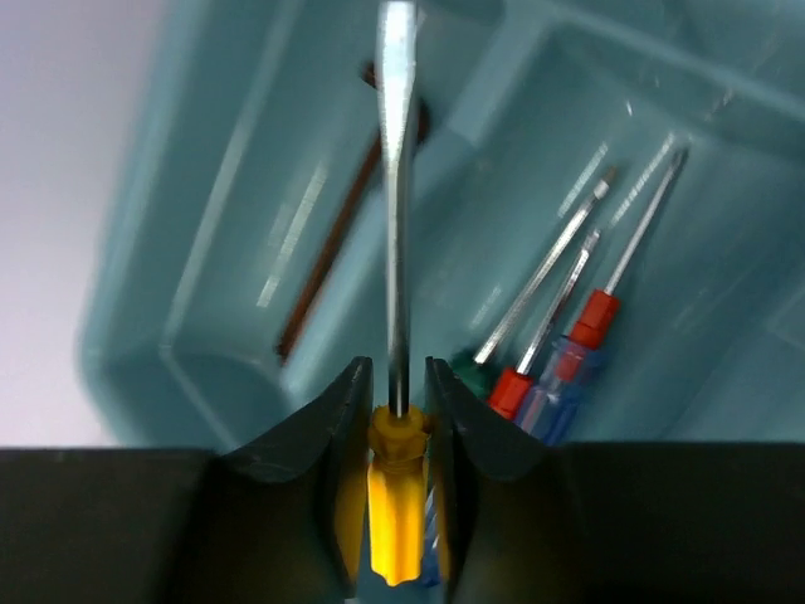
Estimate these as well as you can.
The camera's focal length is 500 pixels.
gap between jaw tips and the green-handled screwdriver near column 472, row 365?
80 mm from the fingertips.

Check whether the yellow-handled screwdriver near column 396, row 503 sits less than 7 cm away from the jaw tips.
Yes

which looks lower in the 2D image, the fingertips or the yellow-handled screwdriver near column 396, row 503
The yellow-handled screwdriver near column 396, row 503 is lower in the 2D image.

